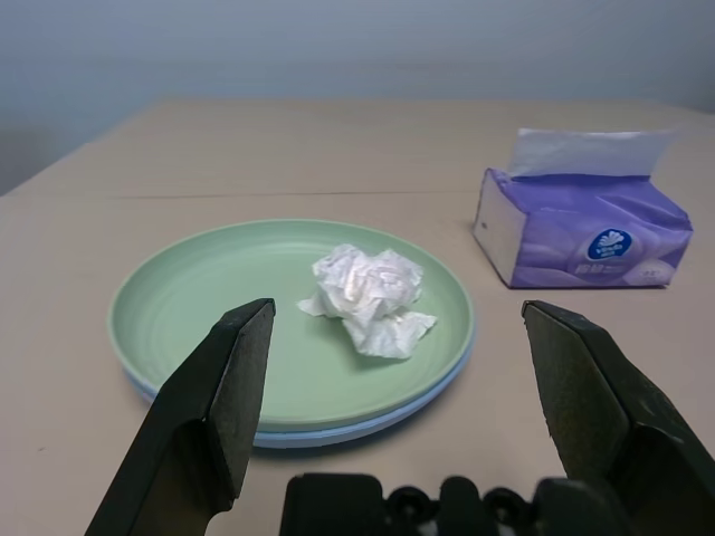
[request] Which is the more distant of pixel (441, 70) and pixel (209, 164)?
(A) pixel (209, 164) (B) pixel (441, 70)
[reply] B
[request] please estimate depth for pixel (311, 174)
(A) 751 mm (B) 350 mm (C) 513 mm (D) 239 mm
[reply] C
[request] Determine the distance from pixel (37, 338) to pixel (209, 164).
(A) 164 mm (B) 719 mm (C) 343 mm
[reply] C
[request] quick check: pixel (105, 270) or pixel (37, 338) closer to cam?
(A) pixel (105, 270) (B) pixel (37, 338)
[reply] B
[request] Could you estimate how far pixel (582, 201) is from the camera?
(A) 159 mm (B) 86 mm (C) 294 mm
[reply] C
